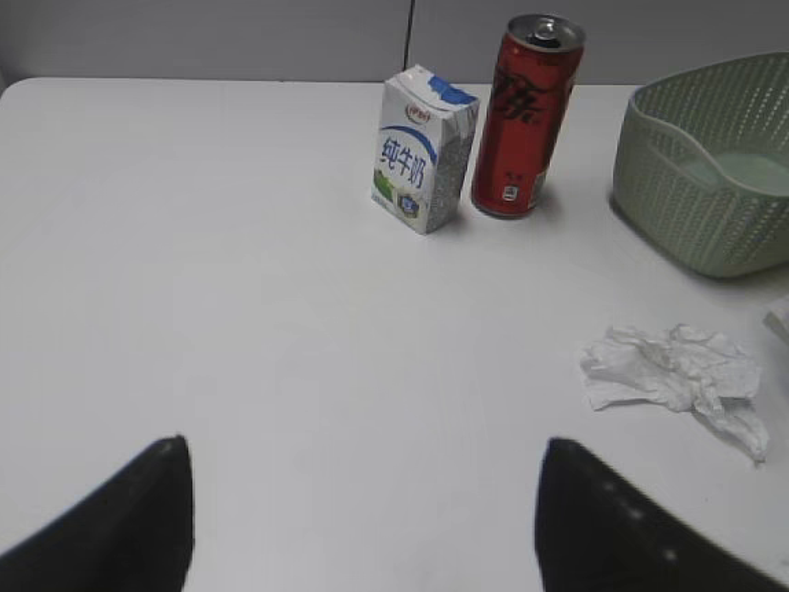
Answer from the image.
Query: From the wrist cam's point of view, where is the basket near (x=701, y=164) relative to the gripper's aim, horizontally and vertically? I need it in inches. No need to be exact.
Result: 9 inches right, then 0 inches up
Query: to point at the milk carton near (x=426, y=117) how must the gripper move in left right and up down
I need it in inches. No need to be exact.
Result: 2 inches right, then 1 inch up
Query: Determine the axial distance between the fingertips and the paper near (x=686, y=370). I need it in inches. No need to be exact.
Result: 11 inches
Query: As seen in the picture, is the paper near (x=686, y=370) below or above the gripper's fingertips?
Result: above
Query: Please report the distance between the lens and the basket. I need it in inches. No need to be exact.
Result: 18 inches
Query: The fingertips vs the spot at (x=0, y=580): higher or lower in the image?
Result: higher
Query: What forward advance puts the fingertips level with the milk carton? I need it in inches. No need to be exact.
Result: 14 inches
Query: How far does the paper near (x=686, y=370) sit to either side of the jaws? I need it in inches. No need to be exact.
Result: 8 inches right
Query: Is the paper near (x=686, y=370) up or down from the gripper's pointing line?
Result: down
